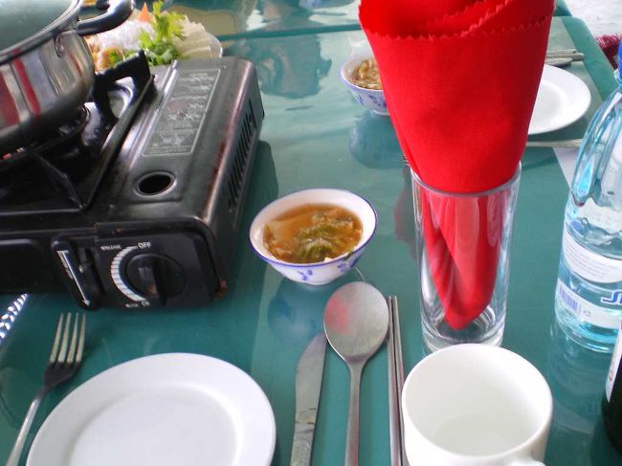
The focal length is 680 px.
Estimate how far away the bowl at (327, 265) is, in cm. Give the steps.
Edge pixels: (248, 230), (376, 230)
Actual size ≈ 10.7 cm
Apparent size = 376 - 248 = 128 px
Depth = focal length · actual size / apparent size = 680 · 10.7 / 128 = 56.8 cm
